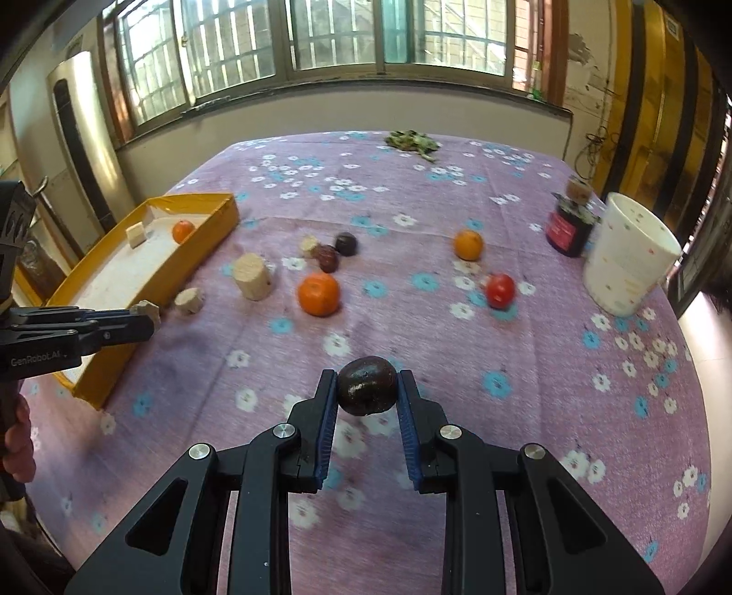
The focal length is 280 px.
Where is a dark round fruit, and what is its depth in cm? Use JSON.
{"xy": [367, 381], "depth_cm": 11.0}
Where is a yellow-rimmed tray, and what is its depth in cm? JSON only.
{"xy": [131, 282], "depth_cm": 28.3}
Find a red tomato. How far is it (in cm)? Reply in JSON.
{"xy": [499, 288], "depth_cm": 21.5}
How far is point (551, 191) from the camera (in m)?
0.39
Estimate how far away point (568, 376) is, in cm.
17.9
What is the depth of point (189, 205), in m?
0.36
